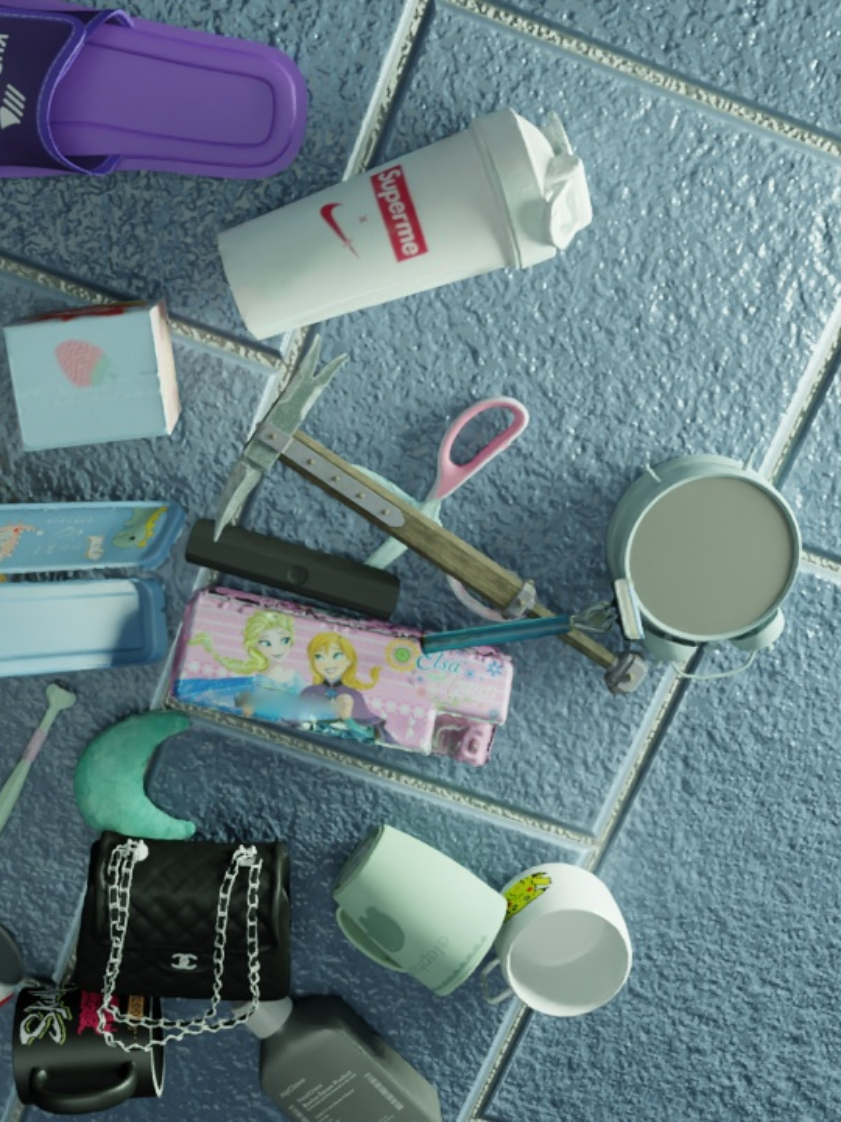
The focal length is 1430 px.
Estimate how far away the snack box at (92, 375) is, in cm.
89.8
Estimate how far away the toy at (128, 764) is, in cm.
101.3
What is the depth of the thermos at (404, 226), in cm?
87.8
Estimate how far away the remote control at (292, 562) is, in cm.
97.1
